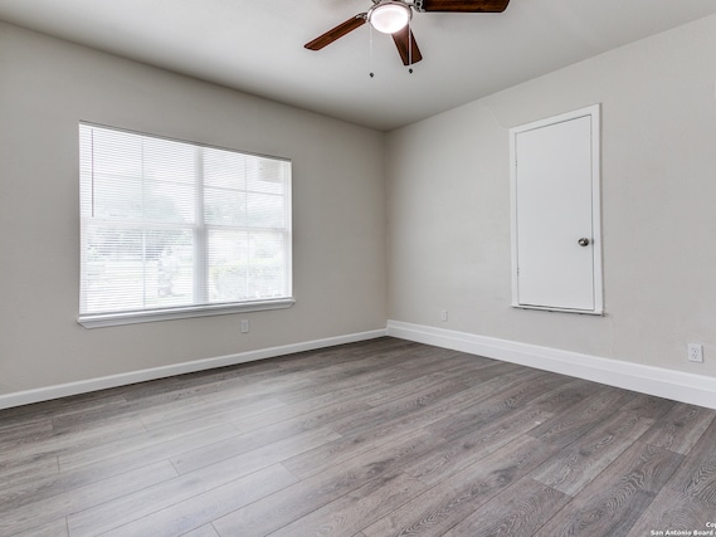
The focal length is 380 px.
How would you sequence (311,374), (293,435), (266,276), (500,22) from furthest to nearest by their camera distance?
(266,276) > (311,374) > (500,22) > (293,435)

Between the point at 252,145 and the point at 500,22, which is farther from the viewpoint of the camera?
the point at 252,145

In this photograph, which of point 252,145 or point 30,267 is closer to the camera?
point 30,267

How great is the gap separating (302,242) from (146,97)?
1926 mm

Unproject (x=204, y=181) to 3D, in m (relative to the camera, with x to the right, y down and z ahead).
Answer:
(-1.43, -0.81, 3.50)

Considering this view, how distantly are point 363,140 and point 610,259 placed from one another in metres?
3.04

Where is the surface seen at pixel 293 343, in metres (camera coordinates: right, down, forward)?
(-0.70, 0.82, 4.11)

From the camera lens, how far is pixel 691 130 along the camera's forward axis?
8.71ft

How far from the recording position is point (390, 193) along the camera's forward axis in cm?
496

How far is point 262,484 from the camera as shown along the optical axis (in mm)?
1704

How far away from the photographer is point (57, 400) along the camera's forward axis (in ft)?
8.99

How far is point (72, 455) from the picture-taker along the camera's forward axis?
197 centimetres

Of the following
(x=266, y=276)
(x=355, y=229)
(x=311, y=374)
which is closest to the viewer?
(x=311, y=374)

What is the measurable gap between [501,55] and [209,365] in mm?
3694

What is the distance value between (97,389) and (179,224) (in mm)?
1466

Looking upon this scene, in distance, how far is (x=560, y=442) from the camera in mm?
2083

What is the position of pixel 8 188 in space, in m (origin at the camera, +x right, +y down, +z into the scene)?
(-2.42, -0.56, 2.60)

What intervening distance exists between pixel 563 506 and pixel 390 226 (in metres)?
3.77

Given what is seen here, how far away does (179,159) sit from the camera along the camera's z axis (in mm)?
3356

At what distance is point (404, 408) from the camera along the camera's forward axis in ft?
8.45

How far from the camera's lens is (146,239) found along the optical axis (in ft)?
10.4

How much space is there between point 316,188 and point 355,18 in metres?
2.27

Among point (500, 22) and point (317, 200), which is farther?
point (317, 200)
